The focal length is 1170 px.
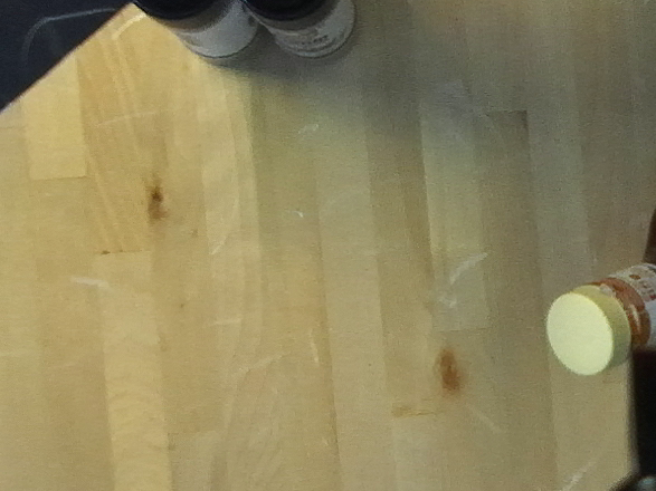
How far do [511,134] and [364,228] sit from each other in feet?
0.30

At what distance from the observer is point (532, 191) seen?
616 millimetres

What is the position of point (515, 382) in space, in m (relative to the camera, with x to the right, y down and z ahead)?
(0.099, 0.072, 0.614)

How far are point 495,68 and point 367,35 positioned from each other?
69 millimetres

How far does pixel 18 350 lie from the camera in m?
0.65

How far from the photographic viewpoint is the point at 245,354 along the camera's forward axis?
63.2 centimetres

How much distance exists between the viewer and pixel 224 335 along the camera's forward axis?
0.63 meters

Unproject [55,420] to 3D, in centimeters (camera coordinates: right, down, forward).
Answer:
(-13.4, 9.0, 64.3)

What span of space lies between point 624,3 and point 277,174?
0.20 meters

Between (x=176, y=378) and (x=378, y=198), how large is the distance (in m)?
0.14

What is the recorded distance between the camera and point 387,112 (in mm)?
626

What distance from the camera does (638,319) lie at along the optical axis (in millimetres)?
450

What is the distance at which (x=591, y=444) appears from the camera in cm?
60.8

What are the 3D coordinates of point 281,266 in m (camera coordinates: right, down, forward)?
(-0.022, 0.011, 0.631)

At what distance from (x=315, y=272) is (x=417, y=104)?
0.10m

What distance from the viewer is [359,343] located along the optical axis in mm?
625

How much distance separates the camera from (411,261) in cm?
62.3

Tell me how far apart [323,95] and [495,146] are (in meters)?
0.09
